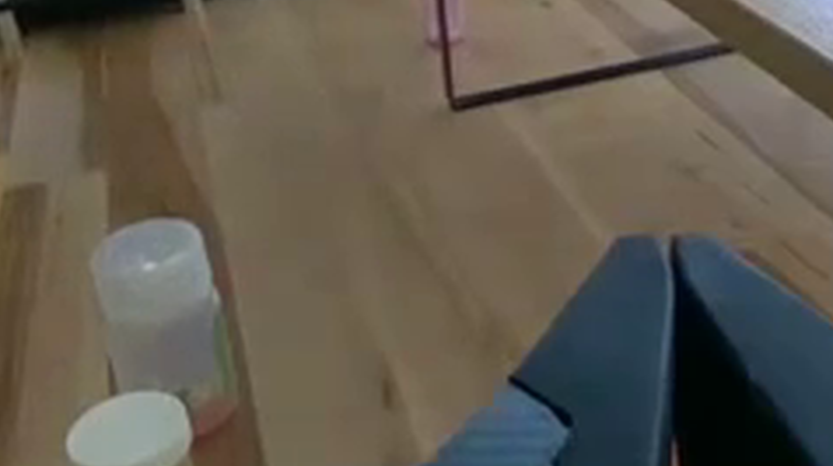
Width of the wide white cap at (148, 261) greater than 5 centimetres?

No.

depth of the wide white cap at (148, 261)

32.4 centimetres.

